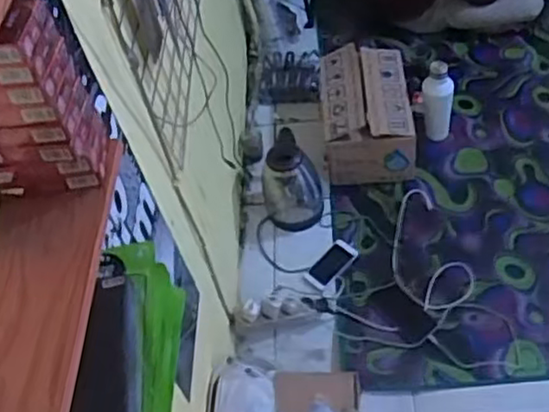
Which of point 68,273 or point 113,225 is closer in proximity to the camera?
point 68,273

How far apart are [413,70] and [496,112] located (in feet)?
0.915

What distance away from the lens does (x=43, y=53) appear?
508mm

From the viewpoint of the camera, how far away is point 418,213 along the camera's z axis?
170.7cm

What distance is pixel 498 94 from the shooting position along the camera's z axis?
6.402 ft

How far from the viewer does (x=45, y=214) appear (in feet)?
1.936

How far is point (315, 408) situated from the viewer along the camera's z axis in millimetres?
1391

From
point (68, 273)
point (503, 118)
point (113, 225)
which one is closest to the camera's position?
point (68, 273)

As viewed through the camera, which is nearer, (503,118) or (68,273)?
(68,273)

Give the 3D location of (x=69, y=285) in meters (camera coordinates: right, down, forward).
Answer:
(-0.160, 0.059, 0.546)

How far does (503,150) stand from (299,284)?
2.234 ft

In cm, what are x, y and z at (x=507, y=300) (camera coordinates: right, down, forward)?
(53.6, 21.0, 155.5)

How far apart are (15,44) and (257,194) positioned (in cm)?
137.3

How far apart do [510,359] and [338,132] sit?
65.4cm

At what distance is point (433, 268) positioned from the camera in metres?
1.623

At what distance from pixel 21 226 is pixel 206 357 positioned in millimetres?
777

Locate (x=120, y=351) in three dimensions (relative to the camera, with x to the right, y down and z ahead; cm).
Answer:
(-13.2, 12.2, 60.7)

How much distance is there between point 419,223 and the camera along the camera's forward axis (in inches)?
66.71

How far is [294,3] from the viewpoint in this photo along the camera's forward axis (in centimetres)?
216.1

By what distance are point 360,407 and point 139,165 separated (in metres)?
0.750

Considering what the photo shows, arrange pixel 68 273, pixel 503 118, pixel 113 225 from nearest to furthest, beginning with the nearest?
1. pixel 68 273
2. pixel 113 225
3. pixel 503 118

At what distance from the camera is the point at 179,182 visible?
117.7 cm
